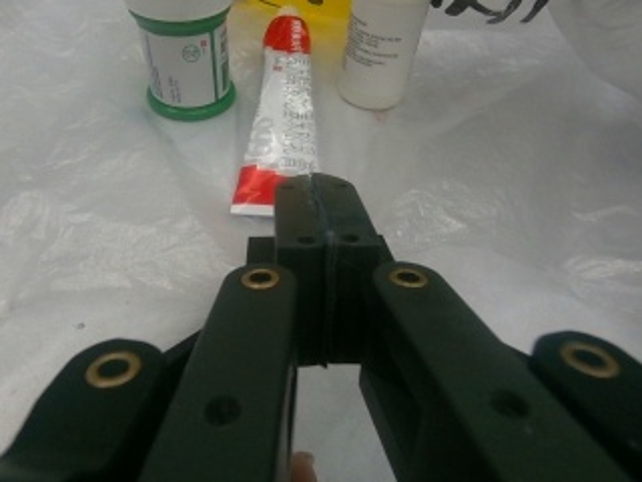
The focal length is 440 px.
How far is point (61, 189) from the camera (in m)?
0.157
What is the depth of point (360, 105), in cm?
19.7
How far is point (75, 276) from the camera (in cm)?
13.6
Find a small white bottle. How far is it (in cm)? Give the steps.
Pixel: (386, 23)
Edges: (347, 46), (412, 57)
Size in the image = √((412 − 347)² + (57 − 46)²) = 66 px
True size ≈ 2.8 cm
Depth = focal length × true size ÷ size in the image = 440 × 2.8 ÷ 66 = 18.7 cm
